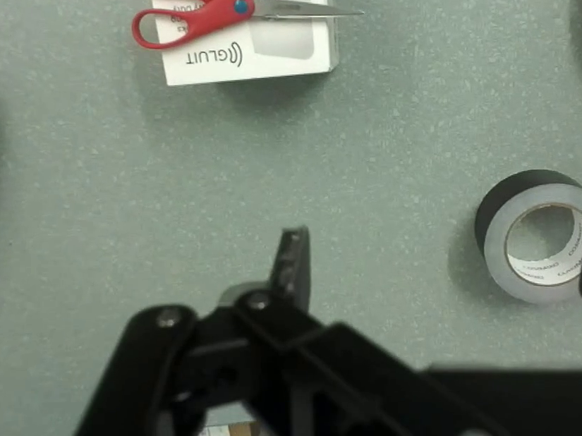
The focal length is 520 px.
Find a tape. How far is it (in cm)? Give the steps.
Location: (540, 281)
Opposite edges: (506, 291), (567, 176)
Apparent size = sqrt((567 - 506)^2 + (291 - 176)^2) = 130 px
Real size ≈ 12.0 cm
Depth = focal length * real size / apparent size = 520 * 12.0 / 130 = 48.0 cm
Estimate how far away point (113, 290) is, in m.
0.579
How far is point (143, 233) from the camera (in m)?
0.557
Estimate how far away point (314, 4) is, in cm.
38.6
